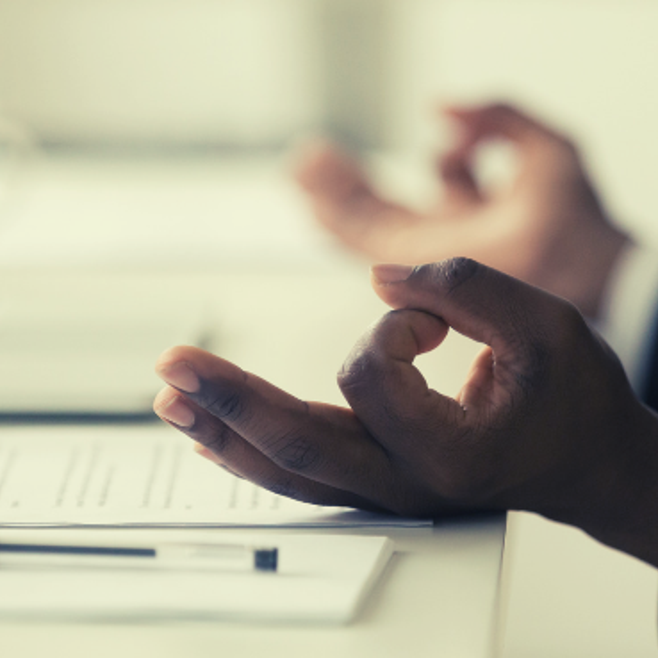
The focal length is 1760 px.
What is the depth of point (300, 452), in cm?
51.6
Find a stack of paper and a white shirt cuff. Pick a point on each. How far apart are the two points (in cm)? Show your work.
Stack of paper: at (45, 591), depth ≈ 48.6 cm
White shirt cuff: at (637, 305), depth ≈ 88.3 cm
Gap across the image ≈ 24.4 cm
Depth gap = 88.3 - 48.6 = 39.7 cm
Straight-line distance = √(gap across the image² + depth gap²) = √(24.4² + 39.7²) = 46.6 cm
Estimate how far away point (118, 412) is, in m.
0.647
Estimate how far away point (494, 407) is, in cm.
51.9
